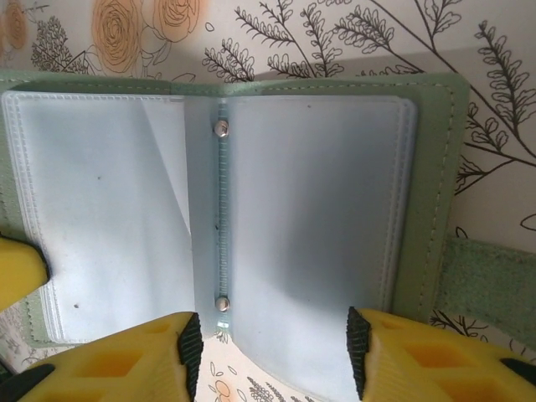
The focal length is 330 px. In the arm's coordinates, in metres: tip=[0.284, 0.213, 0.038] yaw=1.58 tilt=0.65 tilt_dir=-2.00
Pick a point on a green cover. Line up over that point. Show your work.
Green cover: pixel (440, 95)
Spot straight below the gripper: (297, 306)
Error right in the picture ≈ 0.036 m
Error up in the picture ≈ 0.062 m
Picture right, in the arm's axes = (cos(yaw), sin(yaw)) = (cos(1.58), sin(1.58)) = (-0.009, 1.000)
Picture up, in the arm's axes = (-sin(yaw), cos(yaw)) = (-1.000, -0.009)
Move = error right × picture right + error up × picture up = 0.036 × (-0.009, 1.000) + 0.062 × (-1.000, -0.009) = (-0.062, 0.035) m
Goal = tip + move = (0.284, 0.213) + (-0.062, 0.035) = (0.222, 0.248) m
Length of the move = √((-0.062)² + 0.035²) = 0.071 m
Lined up already (within 0.02 m)? 0.071 ≥ 0.02, so no
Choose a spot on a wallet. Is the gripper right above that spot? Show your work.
Wallet: pixel (266, 207)
Spot straight below the gripper: (297, 306)
Error right in the picture ≈ -0.010 m
Error up in the picture ≈ 0.031 m
Picture right, in the arm's axes = (cos(yaw), sin(yaw)) = (cos(1.58), sin(1.58)) = (-0.009, 1.000)
Picture up, in the arm's axes = (-sin(yaw), cos(yaw)) = (-1.000, -0.009)
Move = error right × picture right + error up × picture up = -0.010 × (-0.009, 1.000) + 0.031 × (-1.000, -0.009) = (-0.031, -0.010) m
Goal = tip + move = (0.284, 0.213) + (-0.031, -0.010) = (0.253, 0.203) m
Length of the move = √((-0.031)² + (-0.010)²) = 0.033 m
Lined up (within 0.02 m)? 0.033 ≥ 0.02, so no
